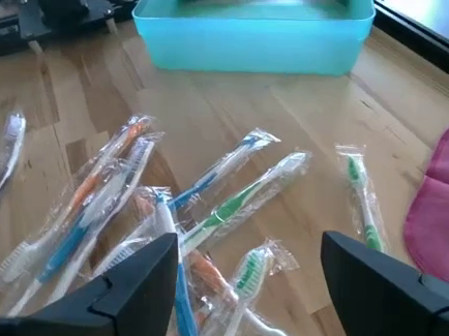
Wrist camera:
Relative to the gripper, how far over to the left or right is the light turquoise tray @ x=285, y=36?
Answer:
Right: 5.1 cm.
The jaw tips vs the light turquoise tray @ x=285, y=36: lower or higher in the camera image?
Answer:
Lower.
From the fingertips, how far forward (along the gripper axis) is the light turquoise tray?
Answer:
27.9 cm.
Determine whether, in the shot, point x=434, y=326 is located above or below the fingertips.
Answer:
Below.
